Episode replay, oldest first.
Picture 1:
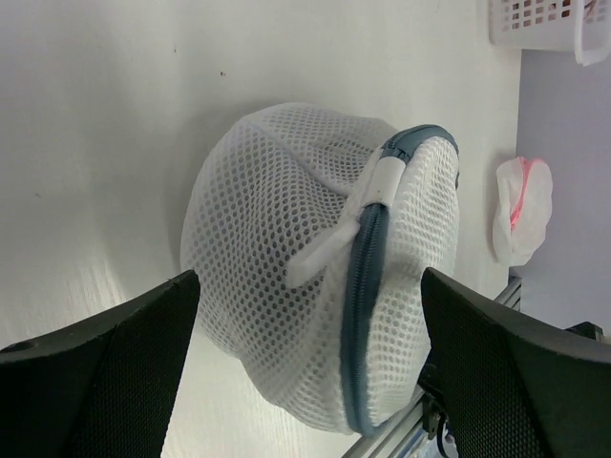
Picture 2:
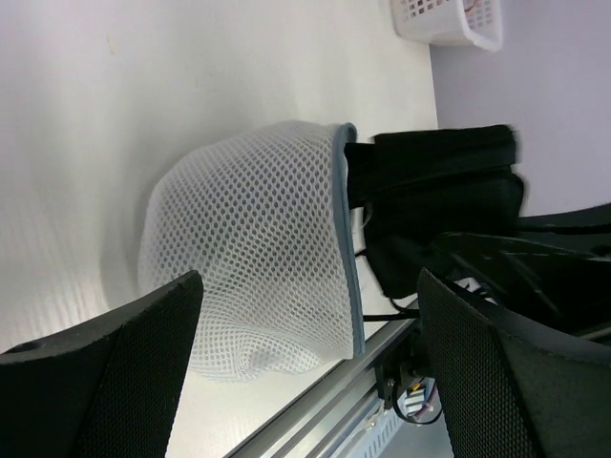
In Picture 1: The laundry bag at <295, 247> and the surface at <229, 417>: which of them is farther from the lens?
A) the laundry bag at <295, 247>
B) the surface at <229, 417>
B)
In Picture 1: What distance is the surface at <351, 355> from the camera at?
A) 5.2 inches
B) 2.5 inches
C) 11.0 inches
A)
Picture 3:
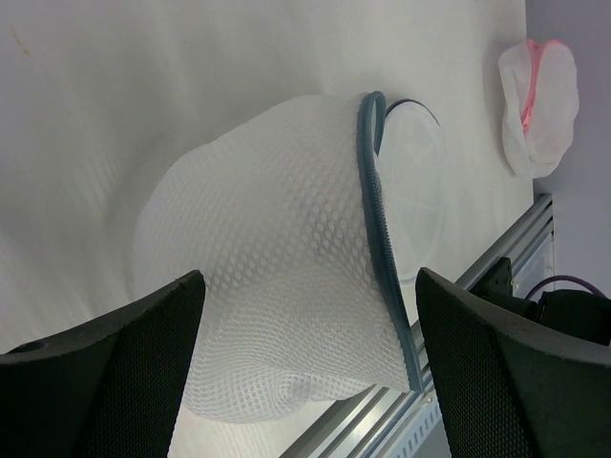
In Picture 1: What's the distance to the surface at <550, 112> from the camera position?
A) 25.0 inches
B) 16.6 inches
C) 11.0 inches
A)
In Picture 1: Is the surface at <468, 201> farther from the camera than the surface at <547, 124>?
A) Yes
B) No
B)
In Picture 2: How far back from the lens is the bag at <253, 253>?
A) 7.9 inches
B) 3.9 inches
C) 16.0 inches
A)
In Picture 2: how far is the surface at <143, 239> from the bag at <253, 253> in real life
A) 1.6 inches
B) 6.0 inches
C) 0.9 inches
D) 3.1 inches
D)
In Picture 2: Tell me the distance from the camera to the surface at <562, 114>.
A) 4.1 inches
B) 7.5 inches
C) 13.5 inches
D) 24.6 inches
D)
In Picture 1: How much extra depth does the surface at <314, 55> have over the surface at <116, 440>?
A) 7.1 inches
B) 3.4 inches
A)
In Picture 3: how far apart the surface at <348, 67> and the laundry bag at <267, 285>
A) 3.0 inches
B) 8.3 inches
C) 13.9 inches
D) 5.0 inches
B)
